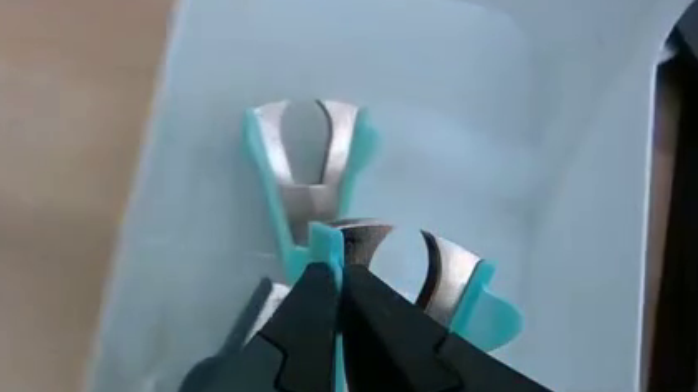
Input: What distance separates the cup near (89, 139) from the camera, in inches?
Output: Not in frame.
